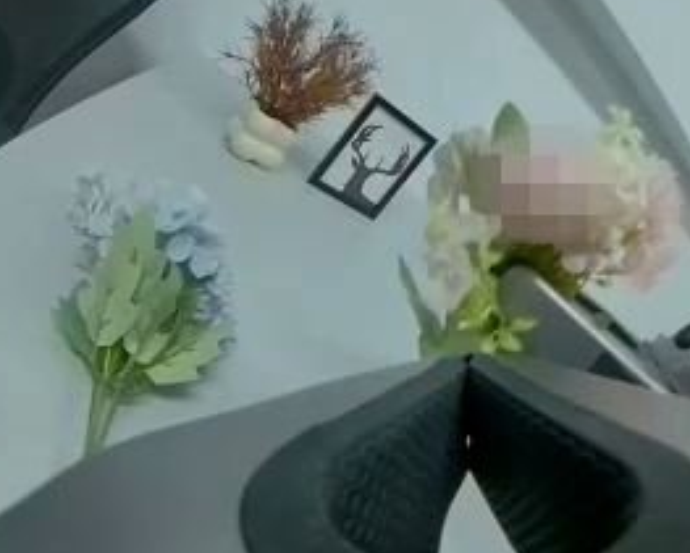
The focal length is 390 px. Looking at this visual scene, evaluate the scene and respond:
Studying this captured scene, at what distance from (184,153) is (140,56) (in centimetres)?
51.4

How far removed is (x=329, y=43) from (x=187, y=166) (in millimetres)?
252

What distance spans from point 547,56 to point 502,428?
1.11 metres

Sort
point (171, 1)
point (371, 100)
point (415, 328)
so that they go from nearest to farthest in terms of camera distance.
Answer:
1. point (415, 328)
2. point (371, 100)
3. point (171, 1)

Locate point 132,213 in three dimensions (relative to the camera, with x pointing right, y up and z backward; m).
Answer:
(-0.135, 0.034, -0.248)

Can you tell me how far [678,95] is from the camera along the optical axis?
80.3 cm

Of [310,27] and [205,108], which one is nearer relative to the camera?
[310,27]

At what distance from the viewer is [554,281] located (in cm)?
15.3

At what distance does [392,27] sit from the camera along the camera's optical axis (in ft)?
2.64

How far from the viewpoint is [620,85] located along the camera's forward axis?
91.8cm

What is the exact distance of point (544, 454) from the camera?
0.08m

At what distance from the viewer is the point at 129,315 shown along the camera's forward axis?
22.8 centimetres

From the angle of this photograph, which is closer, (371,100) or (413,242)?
(371,100)

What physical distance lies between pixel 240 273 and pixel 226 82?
587mm

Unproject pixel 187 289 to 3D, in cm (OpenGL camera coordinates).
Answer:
(-11.1, -1.2, -29.1)

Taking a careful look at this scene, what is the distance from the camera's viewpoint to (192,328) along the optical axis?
0.29 meters

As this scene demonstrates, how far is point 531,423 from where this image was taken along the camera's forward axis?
0.265ft

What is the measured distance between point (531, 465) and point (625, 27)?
1.09 metres

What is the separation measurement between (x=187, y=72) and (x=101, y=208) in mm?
558

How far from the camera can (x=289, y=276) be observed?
0.47 m

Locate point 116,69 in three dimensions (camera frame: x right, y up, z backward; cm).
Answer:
(-55.6, 43.6, -82.2)

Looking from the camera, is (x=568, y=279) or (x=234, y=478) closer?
(x=234, y=478)

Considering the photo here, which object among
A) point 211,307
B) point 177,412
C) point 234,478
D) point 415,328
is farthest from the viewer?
point 415,328
